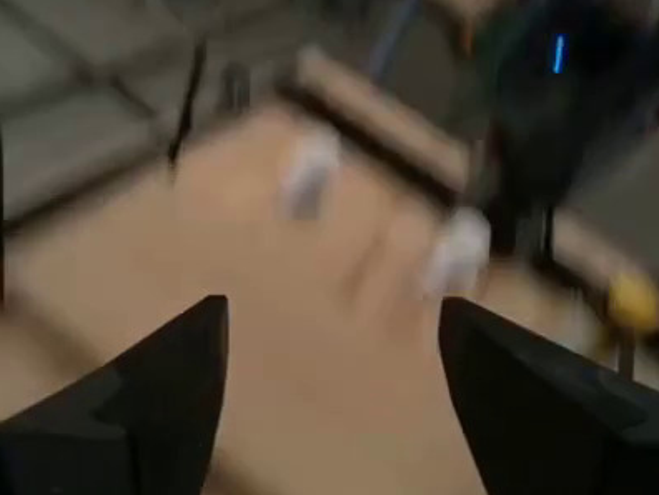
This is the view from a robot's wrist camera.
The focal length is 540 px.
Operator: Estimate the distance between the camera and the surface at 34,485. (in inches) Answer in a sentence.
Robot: I'd estimate 1.5 inches.
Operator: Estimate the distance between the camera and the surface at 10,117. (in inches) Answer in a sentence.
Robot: I'd estimate 67.1 inches.
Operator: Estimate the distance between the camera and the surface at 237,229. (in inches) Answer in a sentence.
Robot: I'd estimate 20.1 inches.
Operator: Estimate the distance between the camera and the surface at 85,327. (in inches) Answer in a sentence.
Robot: I'd estimate 15.1 inches.
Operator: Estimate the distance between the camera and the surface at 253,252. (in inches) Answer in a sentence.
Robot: I'd estimate 19.6 inches.
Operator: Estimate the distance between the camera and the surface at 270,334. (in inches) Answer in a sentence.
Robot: I'd estimate 17.6 inches.
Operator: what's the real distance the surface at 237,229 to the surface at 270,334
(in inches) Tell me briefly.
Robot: 4.6 inches or so.
